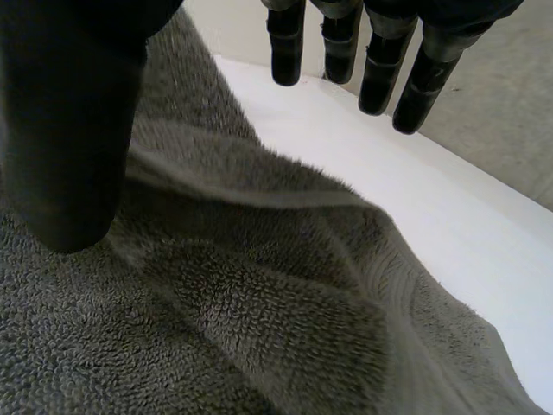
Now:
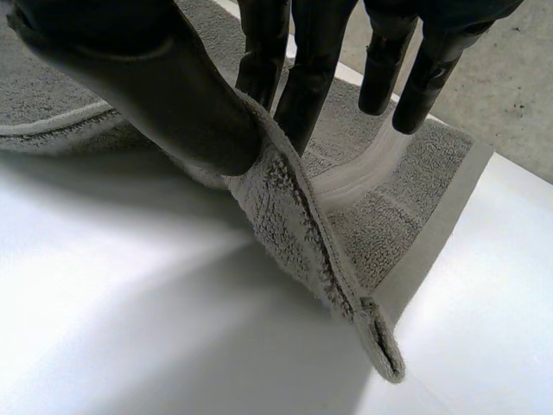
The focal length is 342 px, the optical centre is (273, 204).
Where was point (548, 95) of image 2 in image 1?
out of view
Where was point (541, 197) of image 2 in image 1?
out of view
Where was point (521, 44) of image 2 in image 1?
out of view
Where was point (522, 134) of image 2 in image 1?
out of view
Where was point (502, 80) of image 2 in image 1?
out of view
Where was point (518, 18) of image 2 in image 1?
out of view
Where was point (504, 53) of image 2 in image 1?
out of view
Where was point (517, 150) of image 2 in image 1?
out of view
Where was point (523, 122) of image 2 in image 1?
out of view
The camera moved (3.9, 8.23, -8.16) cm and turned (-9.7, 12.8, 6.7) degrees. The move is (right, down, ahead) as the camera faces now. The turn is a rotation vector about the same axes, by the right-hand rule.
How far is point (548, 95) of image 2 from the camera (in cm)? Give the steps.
In image 1: out of view, so can't triangulate
Estimated depth ≈ 51.3 cm
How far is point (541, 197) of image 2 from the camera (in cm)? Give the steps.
In image 1: out of view, so can't triangulate
Estimated depth ≈ 47.6 cm
